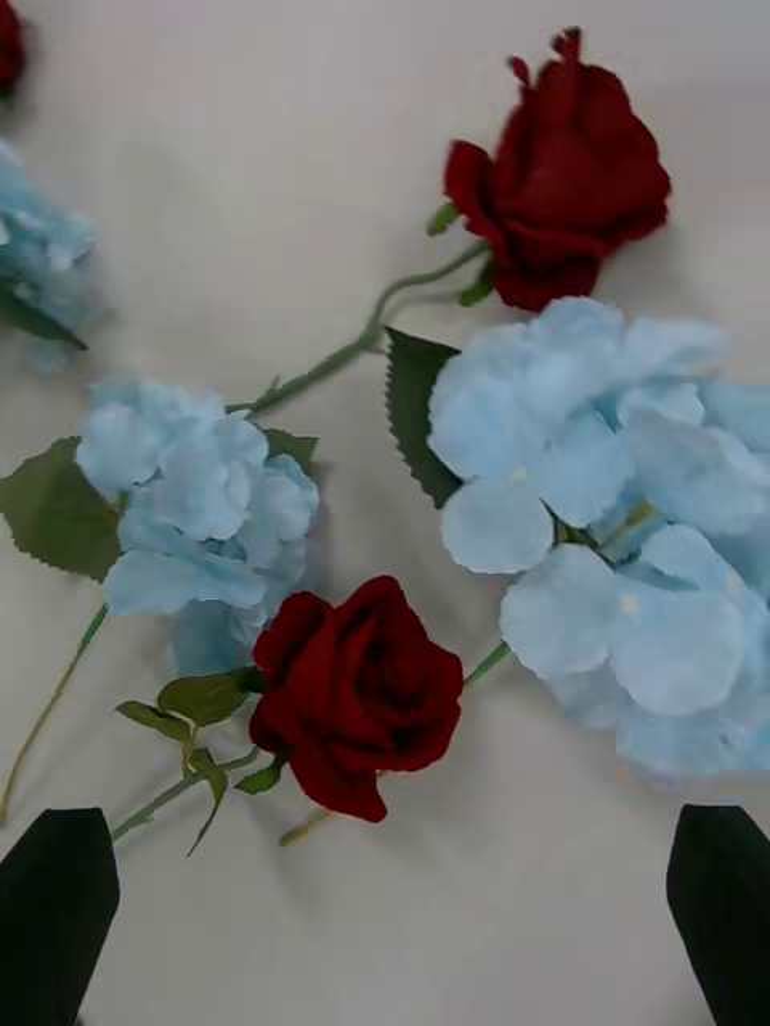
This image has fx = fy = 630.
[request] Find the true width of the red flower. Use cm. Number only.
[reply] 8.3
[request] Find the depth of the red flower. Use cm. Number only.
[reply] 23.0
